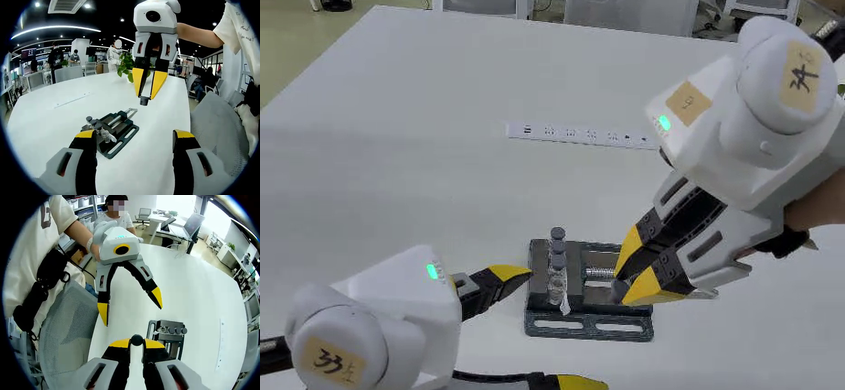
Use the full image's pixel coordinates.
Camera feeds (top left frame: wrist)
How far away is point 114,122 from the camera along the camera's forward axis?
0.254 m

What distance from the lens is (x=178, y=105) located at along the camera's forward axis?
458mm

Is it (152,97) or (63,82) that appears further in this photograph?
(63,82)

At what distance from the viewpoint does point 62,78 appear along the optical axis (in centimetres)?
82.1

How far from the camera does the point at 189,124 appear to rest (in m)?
0.294

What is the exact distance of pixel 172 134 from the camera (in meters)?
0.252

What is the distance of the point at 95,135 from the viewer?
94 mm

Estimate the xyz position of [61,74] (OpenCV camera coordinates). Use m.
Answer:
(-0.927, -0.249, 0.806)

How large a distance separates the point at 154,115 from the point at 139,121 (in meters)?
0.082

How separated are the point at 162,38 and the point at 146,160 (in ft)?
0.893

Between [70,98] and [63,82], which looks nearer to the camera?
[70,98]

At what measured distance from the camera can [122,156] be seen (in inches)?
6.85

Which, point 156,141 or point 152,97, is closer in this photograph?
point 152,97

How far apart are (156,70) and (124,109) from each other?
0.287 meters

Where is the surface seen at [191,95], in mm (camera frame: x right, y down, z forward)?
(1949, 38, 2402)

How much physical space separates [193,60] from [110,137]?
241.55 inches

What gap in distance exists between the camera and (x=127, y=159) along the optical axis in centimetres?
16.6
